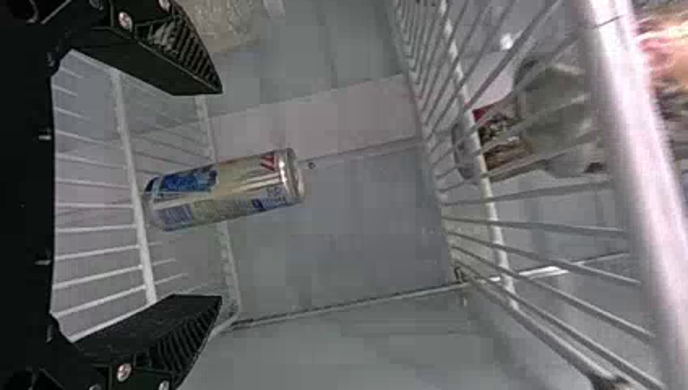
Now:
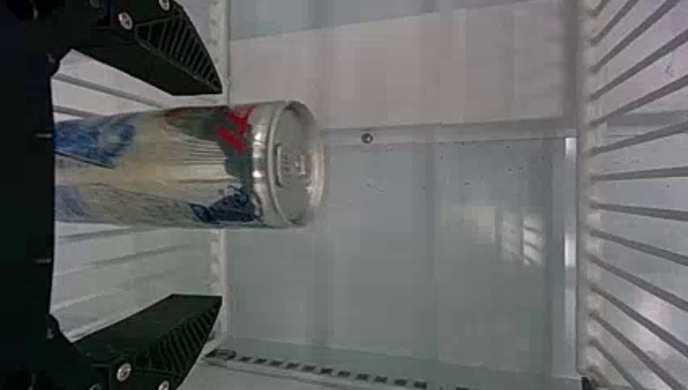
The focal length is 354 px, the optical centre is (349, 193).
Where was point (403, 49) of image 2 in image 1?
[324, 110]
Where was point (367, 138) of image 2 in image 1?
[311, 166]
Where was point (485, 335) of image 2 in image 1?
[403, 265]
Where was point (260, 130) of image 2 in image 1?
[281, 162]
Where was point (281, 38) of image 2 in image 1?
[246, 112]
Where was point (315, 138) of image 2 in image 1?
[297, 165]
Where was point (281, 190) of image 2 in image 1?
[293, 185]
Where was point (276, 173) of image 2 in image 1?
[291, 178]
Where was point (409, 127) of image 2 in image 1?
[336, 154]
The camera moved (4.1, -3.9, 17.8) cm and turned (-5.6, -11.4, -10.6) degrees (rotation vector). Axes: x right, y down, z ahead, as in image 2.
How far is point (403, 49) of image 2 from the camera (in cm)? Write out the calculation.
Same point in image 1: (324, 110)
Lens distortion: small
Without the rotation = (324, 110) rotated by (5.6, 11.4, 10.6) degrees = (414, 75)
Shift in y = 75 - 49 = 26 px
Pixels from centre = 75 - 193 = -118 px
Depth = (focal length * move down - pixels from centre * move ahead) / shift = (354 * (-3.9) - (-118) * 17.8) / 26 = (-1380.6 - (-2100.4)) / 26 = 719.8 / 26 = 27.7 cm
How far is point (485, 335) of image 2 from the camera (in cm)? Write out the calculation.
Same point in image 1: (403, 265)
Lens distortion: small
Without the rotation = (403, 265) rotated by (5.6, 11.4, 10.6) degrees = (465, 248)
Shift in y = 248 - 335 = -87 px
Pixels from centre = 248 - 193 = 55 px
Depth = (focal length * move down - pixels from centre * move ahead) / shift = (354 * (-3.9) - 55 * 17.8) / (-87) = (-1380.6 - 979) / (-87) = -2359.6 / (-87) = 27.1 cm
